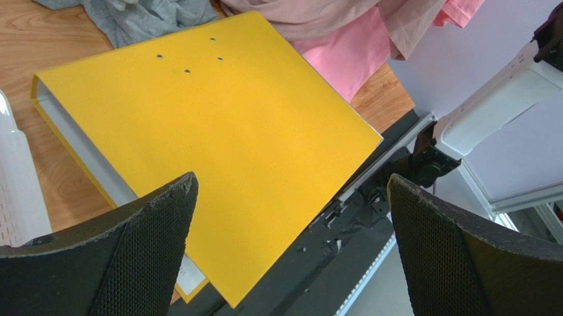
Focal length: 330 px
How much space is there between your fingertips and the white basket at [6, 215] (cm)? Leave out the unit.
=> 24.5
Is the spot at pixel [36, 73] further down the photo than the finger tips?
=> no
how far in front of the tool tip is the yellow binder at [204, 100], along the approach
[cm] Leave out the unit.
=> 19.1
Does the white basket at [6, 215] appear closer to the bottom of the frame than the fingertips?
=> yes
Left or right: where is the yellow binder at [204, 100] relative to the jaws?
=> left
